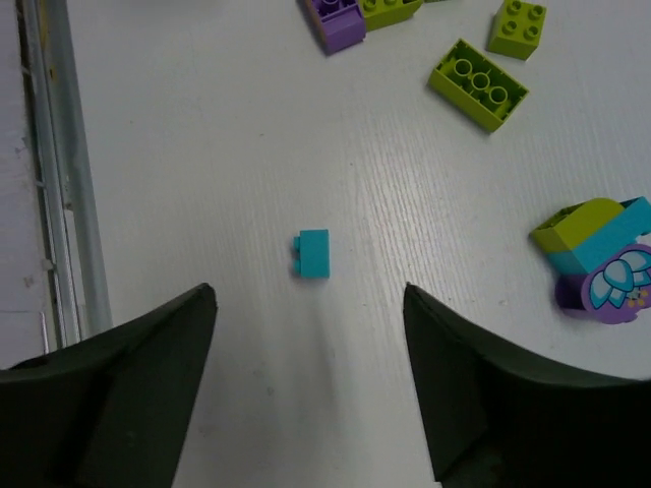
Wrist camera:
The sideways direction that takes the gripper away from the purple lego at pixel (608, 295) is left.
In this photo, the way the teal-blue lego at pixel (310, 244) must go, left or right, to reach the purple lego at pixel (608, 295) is right.
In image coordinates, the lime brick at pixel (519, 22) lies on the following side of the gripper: right.
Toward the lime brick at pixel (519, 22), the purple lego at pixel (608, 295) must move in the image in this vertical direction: up.
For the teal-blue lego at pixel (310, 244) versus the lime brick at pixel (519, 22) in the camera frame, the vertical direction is down.
